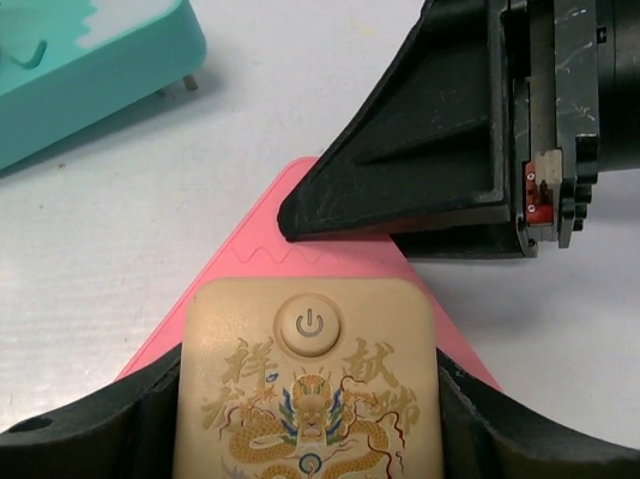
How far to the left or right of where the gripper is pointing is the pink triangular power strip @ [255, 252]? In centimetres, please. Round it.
left by 2

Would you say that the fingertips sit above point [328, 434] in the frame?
yes

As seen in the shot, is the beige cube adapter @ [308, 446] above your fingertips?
no

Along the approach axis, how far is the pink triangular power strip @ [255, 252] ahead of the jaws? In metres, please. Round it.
0.03

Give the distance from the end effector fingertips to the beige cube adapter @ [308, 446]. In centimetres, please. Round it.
6

